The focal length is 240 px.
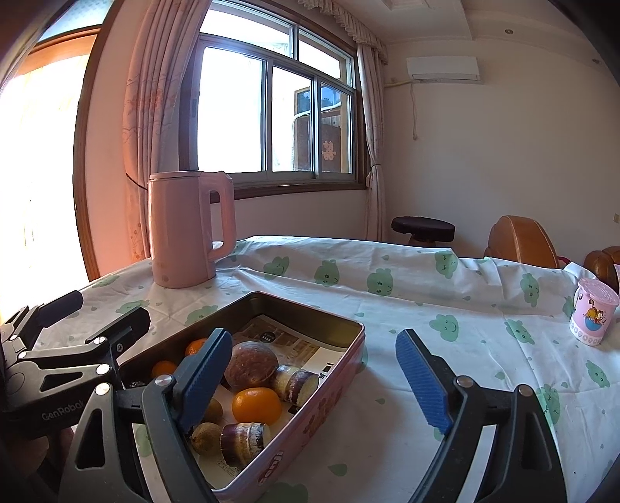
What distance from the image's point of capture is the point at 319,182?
5.813 feet

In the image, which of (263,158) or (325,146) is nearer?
(263,158)

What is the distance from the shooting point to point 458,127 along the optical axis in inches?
68.60

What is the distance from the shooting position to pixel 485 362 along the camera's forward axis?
0.665ft

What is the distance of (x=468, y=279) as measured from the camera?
33.0 cm

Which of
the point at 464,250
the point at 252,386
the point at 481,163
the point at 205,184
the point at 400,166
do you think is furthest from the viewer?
the point at 400,166

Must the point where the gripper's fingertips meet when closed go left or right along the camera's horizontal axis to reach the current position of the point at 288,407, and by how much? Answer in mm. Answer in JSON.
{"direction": "left", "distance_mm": 22}

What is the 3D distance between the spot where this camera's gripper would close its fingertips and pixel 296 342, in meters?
0.147

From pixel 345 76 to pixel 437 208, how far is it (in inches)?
67.31

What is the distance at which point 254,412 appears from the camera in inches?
5.81

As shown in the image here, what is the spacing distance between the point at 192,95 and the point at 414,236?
1.973 m

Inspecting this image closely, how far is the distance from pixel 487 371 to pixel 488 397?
203 mm

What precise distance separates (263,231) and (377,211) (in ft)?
4.278

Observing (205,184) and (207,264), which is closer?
(205,184)

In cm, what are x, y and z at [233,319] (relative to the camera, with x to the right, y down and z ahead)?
(-9.5, 6.3, 26.8)

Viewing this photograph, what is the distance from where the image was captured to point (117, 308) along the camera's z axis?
310 mm

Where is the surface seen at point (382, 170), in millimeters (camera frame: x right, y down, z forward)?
(768, -1067, 2401)

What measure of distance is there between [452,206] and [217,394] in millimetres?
2510

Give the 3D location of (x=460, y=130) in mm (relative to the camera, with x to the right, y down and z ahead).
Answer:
(1474, -1354, 1747)

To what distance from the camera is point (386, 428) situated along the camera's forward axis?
6.08 inches

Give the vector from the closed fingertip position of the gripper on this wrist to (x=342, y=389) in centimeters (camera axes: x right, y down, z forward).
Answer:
(2.5, 7.1, 5.9)

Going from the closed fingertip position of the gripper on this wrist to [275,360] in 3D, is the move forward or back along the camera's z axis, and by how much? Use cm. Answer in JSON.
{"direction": "forward", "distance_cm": 6.3}

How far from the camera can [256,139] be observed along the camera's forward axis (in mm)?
1364

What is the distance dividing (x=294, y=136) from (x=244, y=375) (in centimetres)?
181.2

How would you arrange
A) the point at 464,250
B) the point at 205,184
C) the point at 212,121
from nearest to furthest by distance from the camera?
the point at 205,184 → the point at 212,121 → the point at 464,250

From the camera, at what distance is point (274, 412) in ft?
0.509
